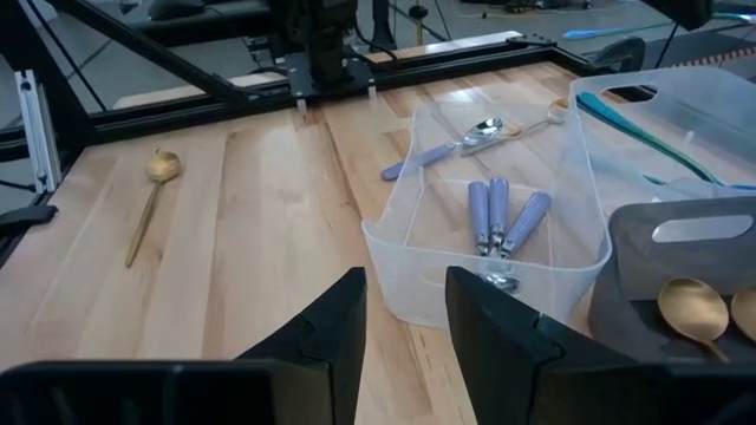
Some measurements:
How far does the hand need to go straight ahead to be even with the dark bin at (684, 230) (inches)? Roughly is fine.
Roughly 5 in.
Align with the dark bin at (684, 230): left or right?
Right.
